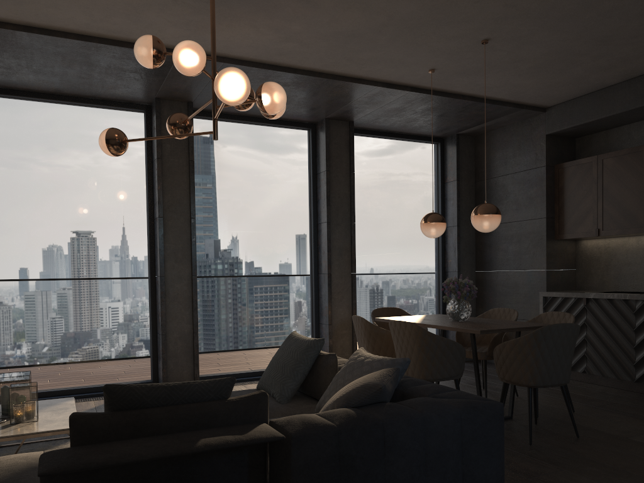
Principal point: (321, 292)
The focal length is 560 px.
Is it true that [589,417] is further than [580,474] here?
Yes

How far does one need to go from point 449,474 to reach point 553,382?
1.73m

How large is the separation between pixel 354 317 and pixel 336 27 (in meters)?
2.32

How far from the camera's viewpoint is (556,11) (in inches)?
157

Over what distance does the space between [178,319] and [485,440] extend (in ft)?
13.0

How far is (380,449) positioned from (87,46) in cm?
389

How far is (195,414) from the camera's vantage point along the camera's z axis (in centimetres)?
221

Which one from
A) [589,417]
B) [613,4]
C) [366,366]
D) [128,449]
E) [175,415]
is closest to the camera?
[128,449]

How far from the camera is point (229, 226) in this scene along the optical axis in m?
6.27

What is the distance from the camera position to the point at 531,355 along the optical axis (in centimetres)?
381

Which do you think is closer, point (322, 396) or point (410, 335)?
point (322, 396)

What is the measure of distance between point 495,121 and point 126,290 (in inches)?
185

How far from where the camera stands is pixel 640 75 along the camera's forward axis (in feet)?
17.5

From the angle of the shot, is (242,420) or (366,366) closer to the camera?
(242,420)

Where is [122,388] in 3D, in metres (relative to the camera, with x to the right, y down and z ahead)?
(-0.78, 0.37, 2.16)

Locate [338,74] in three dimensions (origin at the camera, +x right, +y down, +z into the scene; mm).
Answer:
(150, -2032, 5180)

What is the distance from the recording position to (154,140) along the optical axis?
5716 millimetres

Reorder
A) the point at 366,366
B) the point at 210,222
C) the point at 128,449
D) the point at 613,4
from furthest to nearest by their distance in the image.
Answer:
1. the point at 210,222
2. the point at 613,4
3. the point at 366,366
4. the point at 128,449

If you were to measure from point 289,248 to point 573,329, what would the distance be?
3.58 meters

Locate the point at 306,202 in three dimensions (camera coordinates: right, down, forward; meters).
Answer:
(-0.19, -1.08, 6.68)

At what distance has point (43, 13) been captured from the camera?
3895 millimetres

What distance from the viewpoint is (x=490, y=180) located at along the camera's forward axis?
719 cm

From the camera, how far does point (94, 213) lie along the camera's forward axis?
566cm
